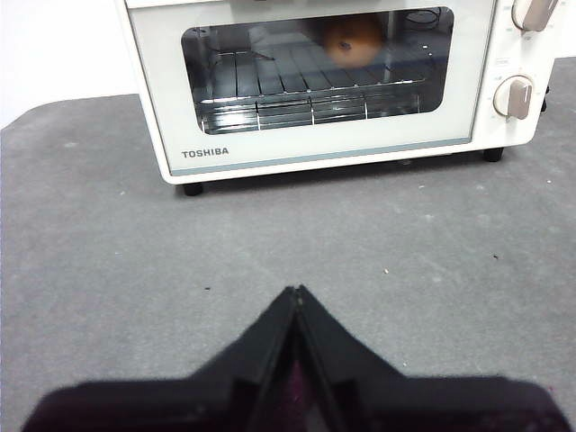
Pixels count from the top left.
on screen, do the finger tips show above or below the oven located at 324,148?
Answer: Below
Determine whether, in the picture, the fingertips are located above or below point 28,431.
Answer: Above
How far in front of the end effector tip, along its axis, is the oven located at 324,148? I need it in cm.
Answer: Around 28.4 cm
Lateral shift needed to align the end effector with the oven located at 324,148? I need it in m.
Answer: Right by 0.027 m
